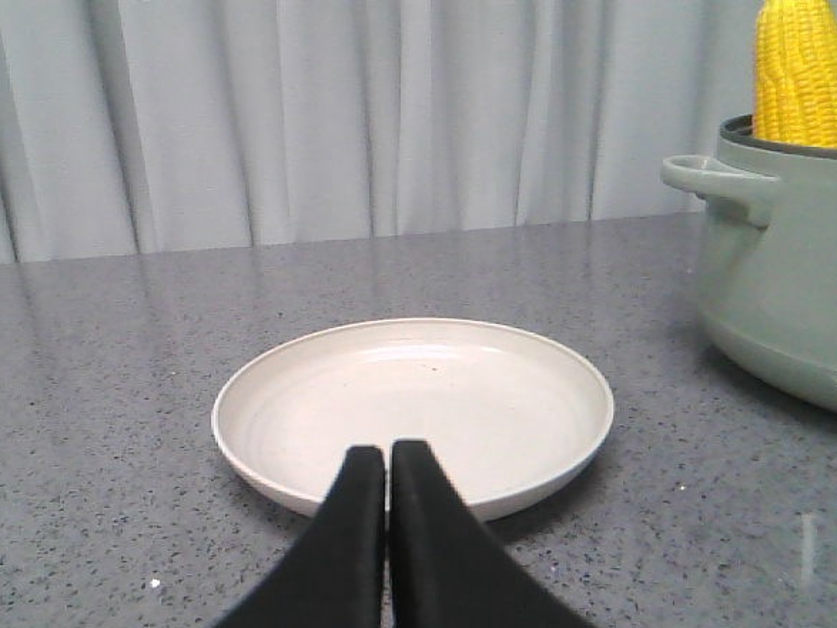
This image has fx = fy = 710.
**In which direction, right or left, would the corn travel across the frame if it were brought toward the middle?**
Left.

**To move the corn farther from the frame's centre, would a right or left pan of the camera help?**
Left.

